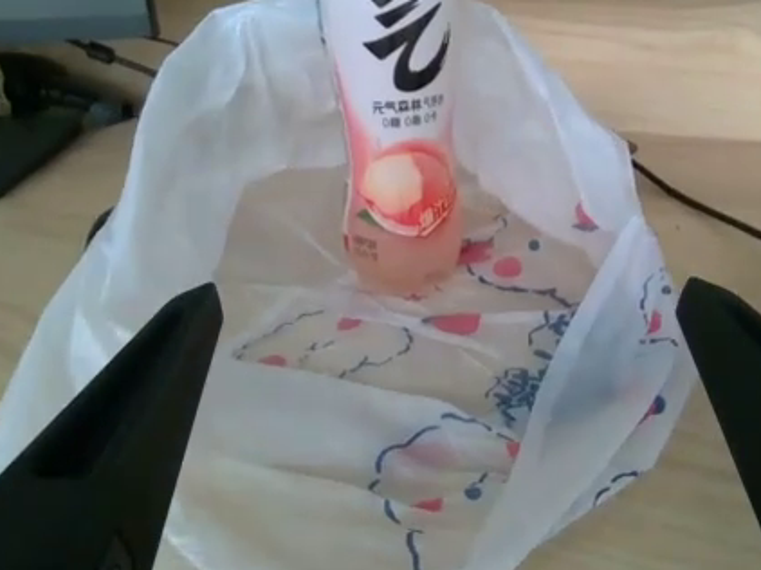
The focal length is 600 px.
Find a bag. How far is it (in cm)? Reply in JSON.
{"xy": [426, 422], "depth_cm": 24.9}
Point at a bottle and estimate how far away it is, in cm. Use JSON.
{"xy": [386, 36], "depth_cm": 24.9}
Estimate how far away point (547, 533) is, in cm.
19.1
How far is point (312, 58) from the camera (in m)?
0.34
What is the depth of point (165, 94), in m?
0.29
